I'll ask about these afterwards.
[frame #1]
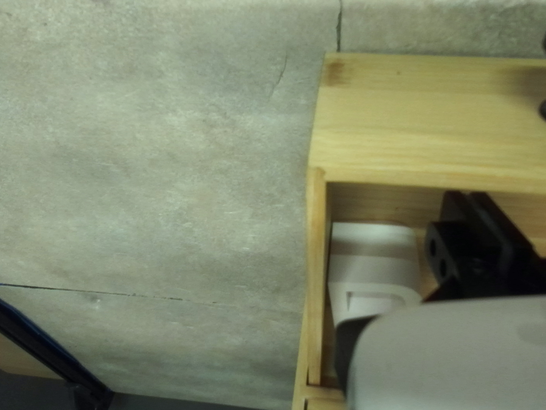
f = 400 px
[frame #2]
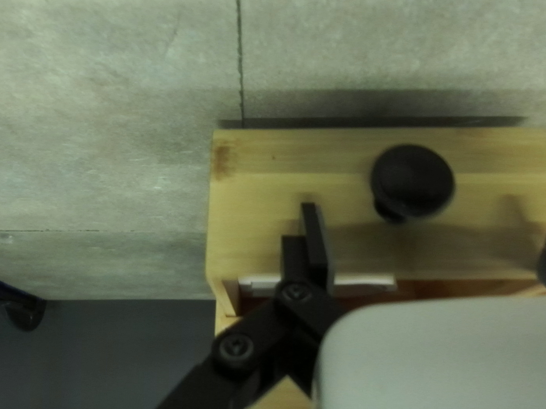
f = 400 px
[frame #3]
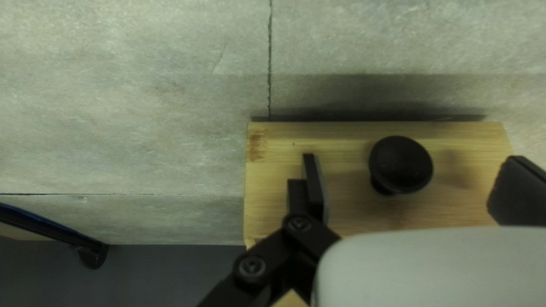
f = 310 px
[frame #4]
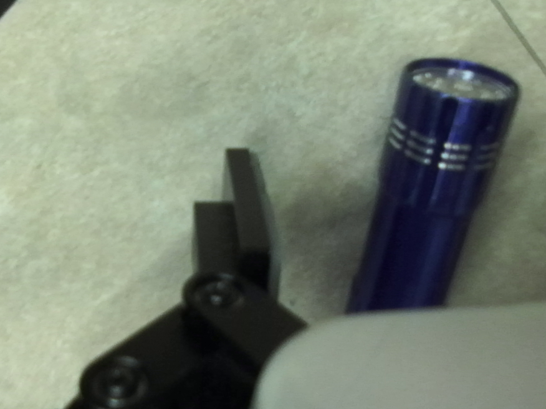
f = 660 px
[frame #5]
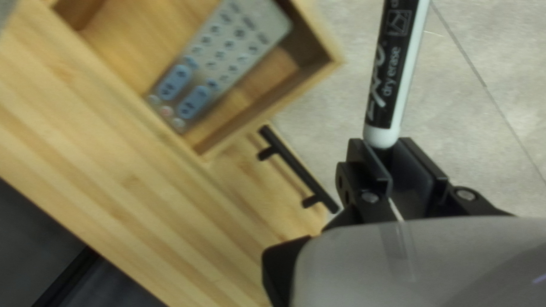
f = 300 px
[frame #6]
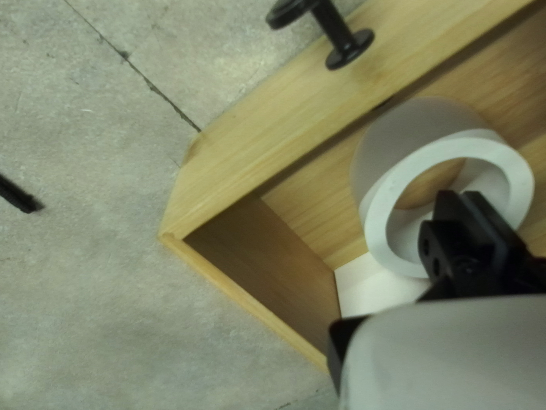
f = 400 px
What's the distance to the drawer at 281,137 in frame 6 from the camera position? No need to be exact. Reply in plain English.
Roughly 4 inches.
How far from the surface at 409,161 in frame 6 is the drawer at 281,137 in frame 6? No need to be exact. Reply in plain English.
~2 inches
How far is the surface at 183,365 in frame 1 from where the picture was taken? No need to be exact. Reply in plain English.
About 19 inches.
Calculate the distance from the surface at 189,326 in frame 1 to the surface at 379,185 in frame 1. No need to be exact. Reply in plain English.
Approximately 10 inches.
